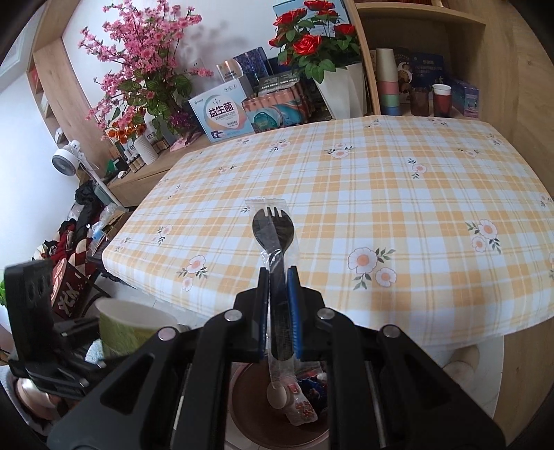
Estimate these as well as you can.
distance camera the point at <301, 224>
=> It's roughly 13.1 in from the lens.
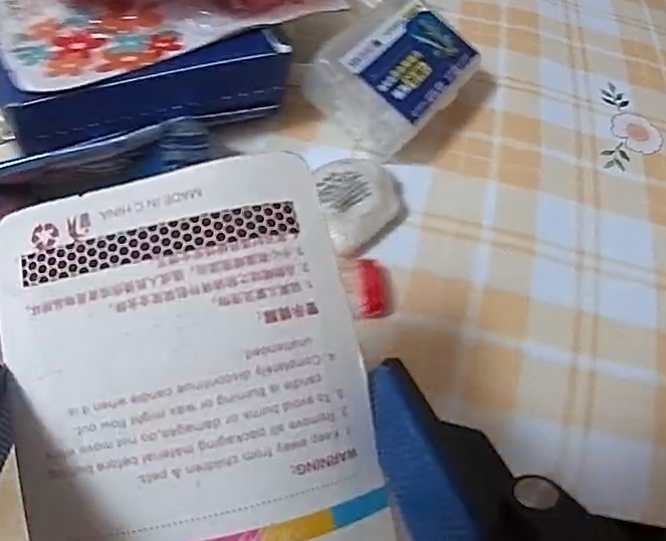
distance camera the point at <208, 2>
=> It's roughly 10.2 in from the lens.
